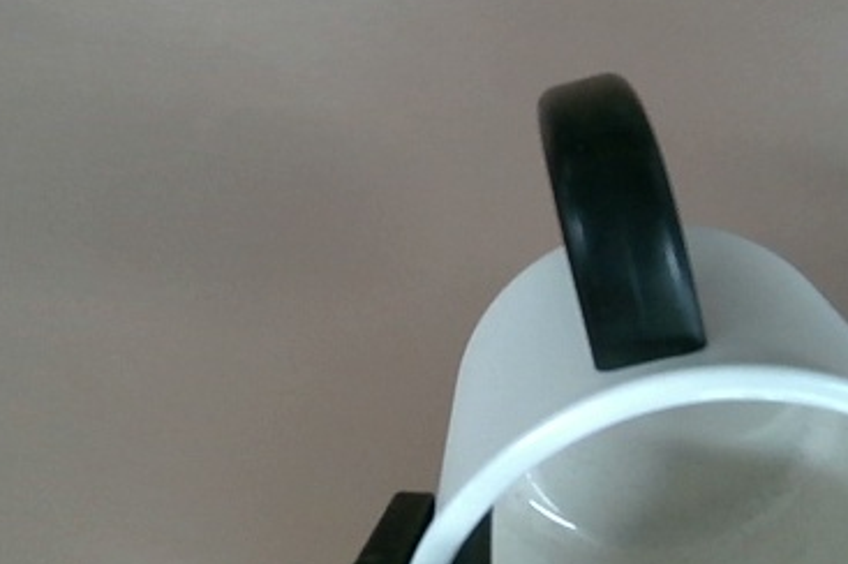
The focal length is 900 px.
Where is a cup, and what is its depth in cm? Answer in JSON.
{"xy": [682, 444], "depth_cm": 20.4}
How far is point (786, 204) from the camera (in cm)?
45.9
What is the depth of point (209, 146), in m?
0.47
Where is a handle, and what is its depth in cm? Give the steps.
Position in the image: (606, 169)
Edges: (583, 79), (653, 359)
Span in pixels = √((653 − 583)² + (359 − 79)²) = 289 px
Real span ≈ 4.2 cm
Distance = focal length × real span / span in pixels = 900 × 4.2 / 289 = 13.1 cm
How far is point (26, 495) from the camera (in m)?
0.53
